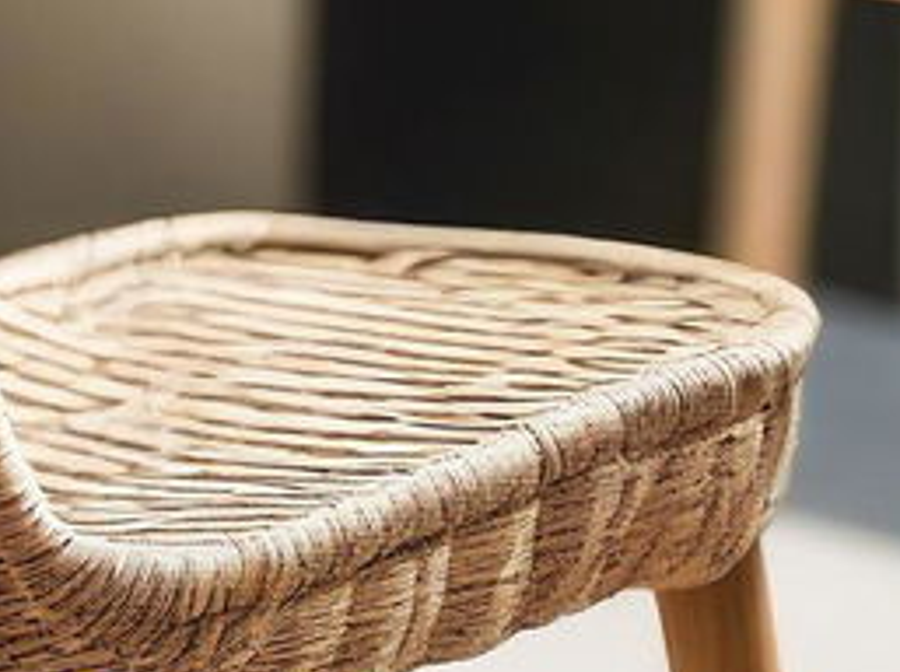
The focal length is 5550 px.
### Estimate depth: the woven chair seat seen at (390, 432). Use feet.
7.0

